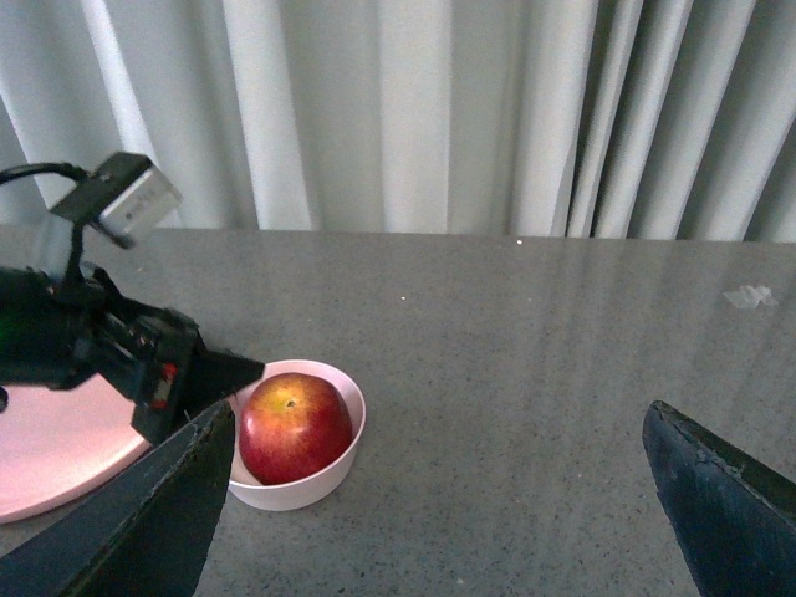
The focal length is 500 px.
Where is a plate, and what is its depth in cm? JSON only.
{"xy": [70, 440], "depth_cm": 40.4}
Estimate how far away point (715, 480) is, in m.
0.080
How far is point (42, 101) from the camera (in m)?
0.685
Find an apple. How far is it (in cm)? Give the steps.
Position in the image: (296, 432)
Endpoints: (275, 375), (308, 476)
Size in the image = √((308 − 275)² + (476 − 375)²) = 106 px
Actual size ≈ 7.6 cm
Distance from the camera = focal length × actual size / size in the image = 500 × 7.6 / 106 = 35.8 cm
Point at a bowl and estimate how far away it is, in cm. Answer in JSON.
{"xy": [296, 494], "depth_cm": 33.8}
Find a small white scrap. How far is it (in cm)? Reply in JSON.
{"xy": [748, 297], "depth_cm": 58.5}
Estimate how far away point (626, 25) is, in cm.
54.2
